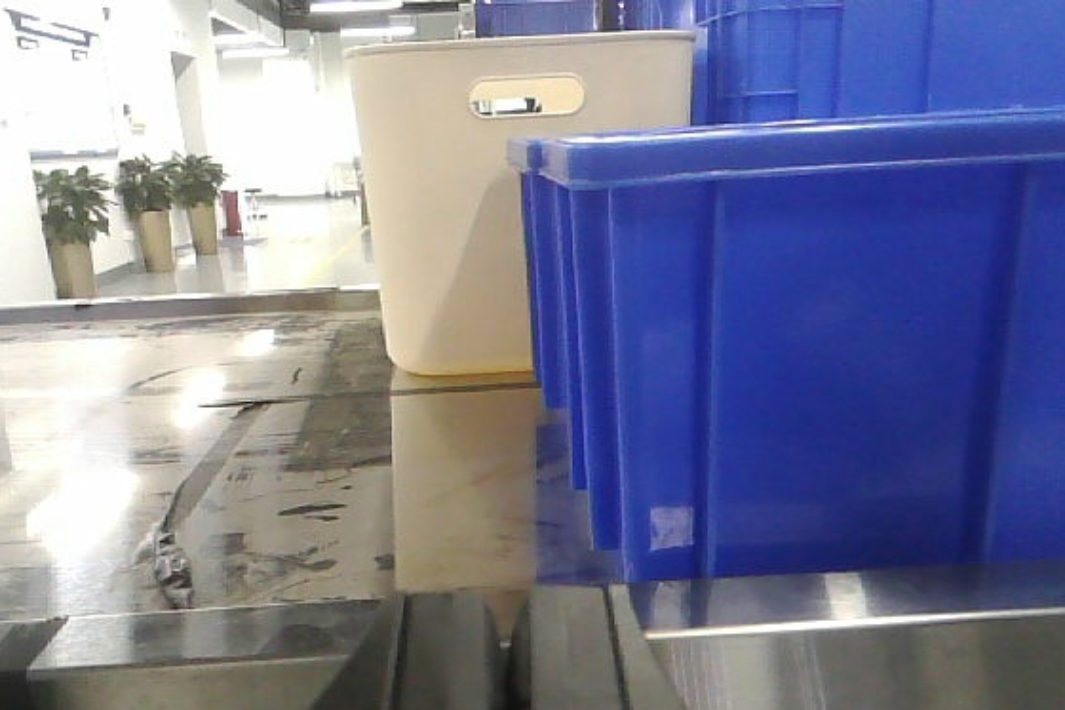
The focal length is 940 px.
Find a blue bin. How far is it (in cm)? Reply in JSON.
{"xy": [832, 343], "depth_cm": 31.8}
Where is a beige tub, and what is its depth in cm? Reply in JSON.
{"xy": [491, 212], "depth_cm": 65.1}
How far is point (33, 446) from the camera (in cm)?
58.0
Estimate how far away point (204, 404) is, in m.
0.657
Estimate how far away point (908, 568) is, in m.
0.334
